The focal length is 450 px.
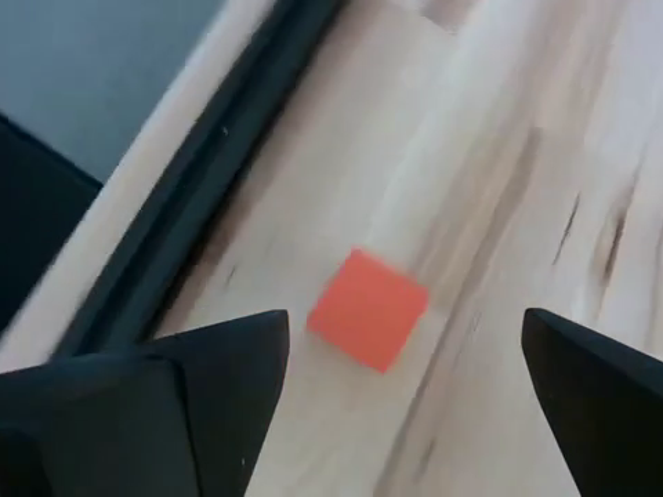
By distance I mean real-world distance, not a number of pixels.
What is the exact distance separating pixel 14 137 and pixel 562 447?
0.210 m

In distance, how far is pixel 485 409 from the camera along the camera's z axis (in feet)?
0.513

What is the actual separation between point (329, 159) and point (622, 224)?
12.1 cm

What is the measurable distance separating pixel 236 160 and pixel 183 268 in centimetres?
4.3

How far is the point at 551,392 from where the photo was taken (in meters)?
0.088

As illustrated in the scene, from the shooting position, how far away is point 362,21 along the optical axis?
187 mm

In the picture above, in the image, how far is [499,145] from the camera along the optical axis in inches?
6.98

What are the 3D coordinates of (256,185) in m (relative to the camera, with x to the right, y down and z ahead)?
(-0.028, -0.024, 0.171)

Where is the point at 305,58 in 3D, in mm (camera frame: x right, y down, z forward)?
(-10, -76, 179)

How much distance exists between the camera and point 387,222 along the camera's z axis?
0.170 m

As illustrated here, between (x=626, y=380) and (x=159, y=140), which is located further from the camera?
(x=159, y=140)

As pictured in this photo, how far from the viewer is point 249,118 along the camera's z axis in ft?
0.534

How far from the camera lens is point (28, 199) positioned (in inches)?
6.89

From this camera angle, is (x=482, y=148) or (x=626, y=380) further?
(x=482, y=148)

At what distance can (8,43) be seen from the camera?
189mm

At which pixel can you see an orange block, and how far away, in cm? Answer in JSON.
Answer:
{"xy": [368, 309], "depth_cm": 13.4}

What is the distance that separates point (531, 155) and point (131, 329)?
0.528 ft

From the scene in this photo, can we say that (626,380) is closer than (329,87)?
Yes
